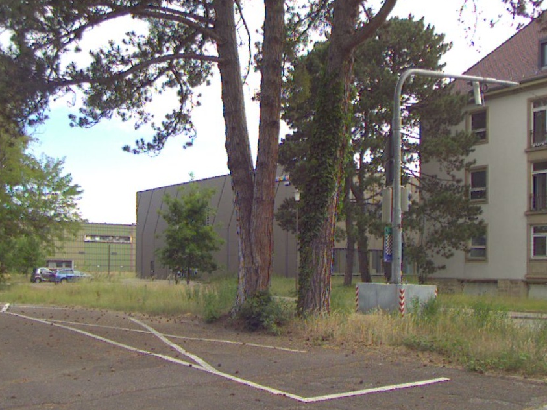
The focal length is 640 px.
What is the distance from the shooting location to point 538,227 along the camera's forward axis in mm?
38872

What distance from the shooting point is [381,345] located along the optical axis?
10.6 metres

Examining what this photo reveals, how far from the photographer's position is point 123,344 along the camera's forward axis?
9949 millimetres

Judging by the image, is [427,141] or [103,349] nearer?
[103,349]

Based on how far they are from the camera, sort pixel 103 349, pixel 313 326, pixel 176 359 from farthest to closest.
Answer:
pixel 313 326 → pixel 103 349 → pixel 176 359

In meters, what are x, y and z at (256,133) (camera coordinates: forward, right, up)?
(14.00, -0.40, 1.47)

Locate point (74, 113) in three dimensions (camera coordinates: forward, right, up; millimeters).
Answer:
(19014, -6034, 2702)

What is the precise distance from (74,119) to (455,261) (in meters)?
29.7

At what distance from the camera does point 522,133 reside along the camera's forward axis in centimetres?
3991

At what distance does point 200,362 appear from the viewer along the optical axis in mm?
8672

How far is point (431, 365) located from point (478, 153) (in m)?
34.8

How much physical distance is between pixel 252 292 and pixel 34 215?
28959 millimetres

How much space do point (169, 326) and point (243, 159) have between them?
4071 mm

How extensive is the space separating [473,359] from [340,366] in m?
1.93

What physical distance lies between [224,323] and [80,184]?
29.8 m

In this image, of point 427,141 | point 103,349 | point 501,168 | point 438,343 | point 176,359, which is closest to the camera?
point 176,359

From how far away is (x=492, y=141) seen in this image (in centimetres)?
4124

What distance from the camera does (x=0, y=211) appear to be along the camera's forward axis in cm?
3725

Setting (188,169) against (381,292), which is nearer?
(381,292)

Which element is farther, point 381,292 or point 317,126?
point 381,292

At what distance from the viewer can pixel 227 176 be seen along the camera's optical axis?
14580 mm

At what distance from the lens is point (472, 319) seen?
13.9 m

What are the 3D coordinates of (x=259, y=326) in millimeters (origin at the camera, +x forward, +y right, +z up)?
(12880, -303, -2362)
